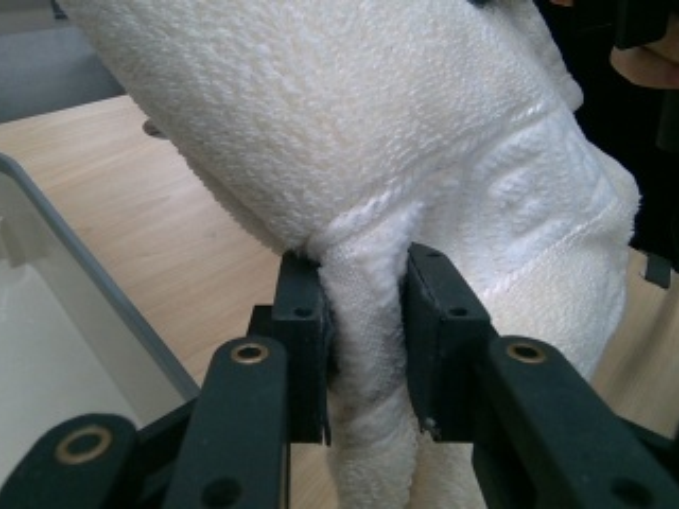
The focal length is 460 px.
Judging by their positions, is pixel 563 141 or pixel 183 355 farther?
pixel 183 355

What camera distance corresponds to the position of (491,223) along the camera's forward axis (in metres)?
0.123

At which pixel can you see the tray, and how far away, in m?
[24,308], 0.287 m

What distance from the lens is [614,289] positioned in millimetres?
140

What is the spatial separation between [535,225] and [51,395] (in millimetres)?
265

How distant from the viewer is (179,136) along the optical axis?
0.103 metres

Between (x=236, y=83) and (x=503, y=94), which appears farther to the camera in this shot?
(x=503, y=94)

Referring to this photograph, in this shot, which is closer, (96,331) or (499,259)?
(499,259)

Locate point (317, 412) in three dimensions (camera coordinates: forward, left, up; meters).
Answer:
(0.081, 0.004, -0.028)

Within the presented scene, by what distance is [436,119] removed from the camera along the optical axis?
103mm

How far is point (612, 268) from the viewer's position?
141 millimetres

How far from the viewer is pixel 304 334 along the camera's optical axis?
0.077 meters

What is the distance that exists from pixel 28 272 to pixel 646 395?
0.440 metres

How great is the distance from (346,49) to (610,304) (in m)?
0.106

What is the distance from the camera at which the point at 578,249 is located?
0.132 metres

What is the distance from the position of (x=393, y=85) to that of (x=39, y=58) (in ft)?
6.991

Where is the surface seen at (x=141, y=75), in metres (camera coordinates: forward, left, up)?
(0.097, 0.043, 0.039)

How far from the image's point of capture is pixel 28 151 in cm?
40.8
